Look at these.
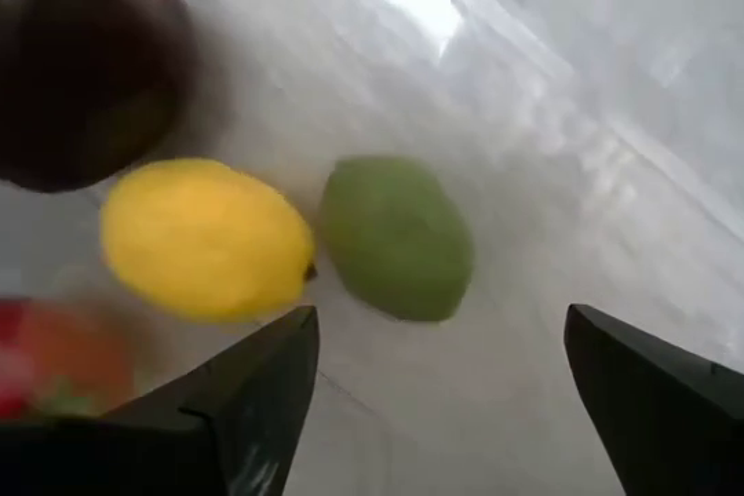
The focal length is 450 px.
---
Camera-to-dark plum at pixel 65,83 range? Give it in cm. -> From the viewpoint of this photo, the dark plum at pixel 65,83 is 11.0 cm away.
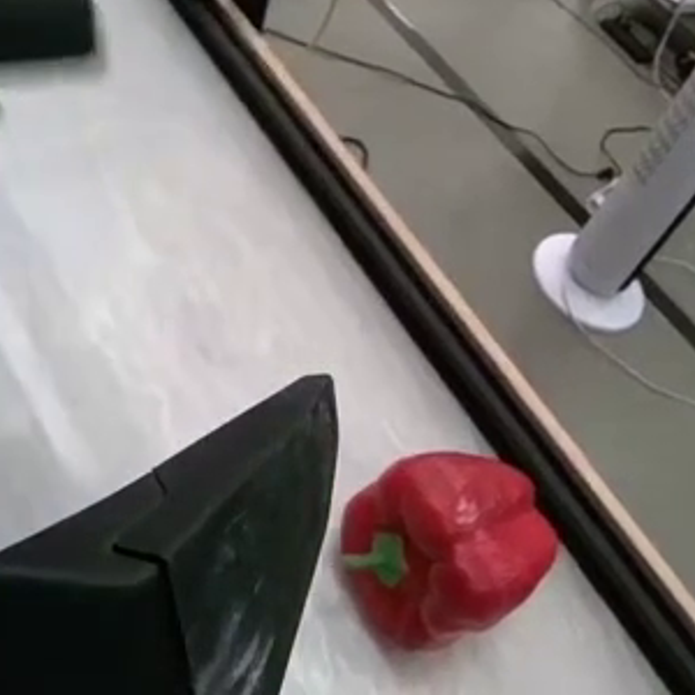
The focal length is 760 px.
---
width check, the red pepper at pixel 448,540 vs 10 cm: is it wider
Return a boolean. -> false
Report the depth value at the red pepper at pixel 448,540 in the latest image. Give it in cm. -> The photo places the red pepper at pixel 448,540 in the latest image at a depth of 27.6 cm.
